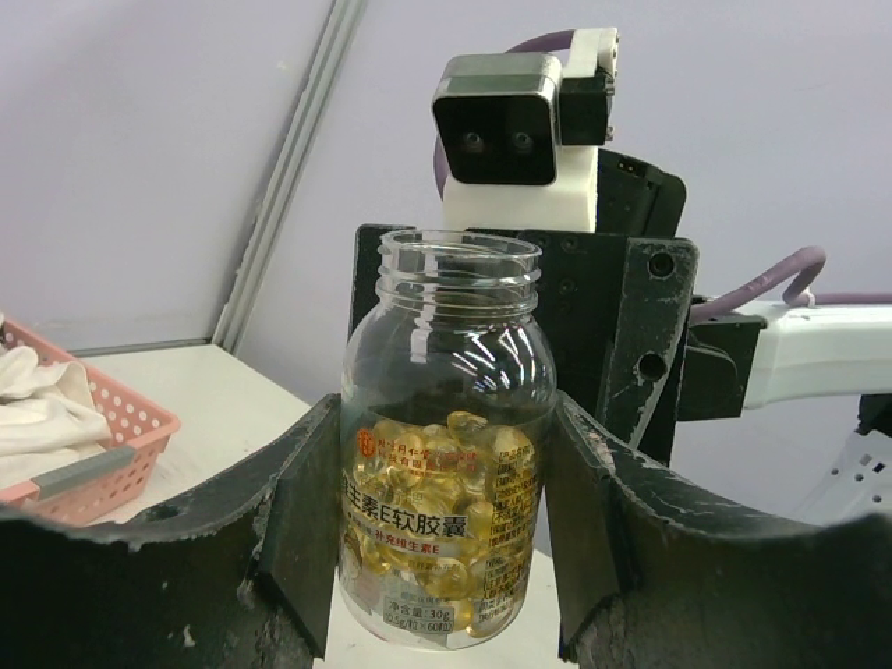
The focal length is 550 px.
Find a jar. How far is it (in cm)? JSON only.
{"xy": [450, 393], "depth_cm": 10.9}
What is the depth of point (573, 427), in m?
0.113
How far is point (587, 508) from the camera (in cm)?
9.4
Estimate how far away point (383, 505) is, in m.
0.114
